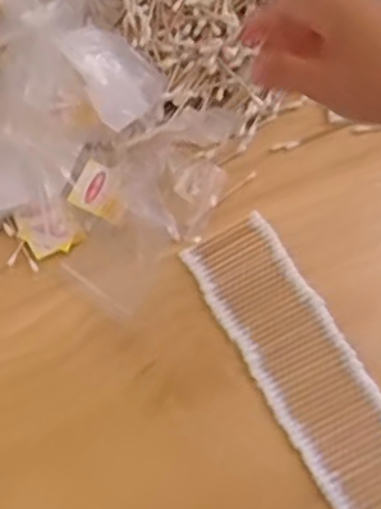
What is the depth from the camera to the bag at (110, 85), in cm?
54.7
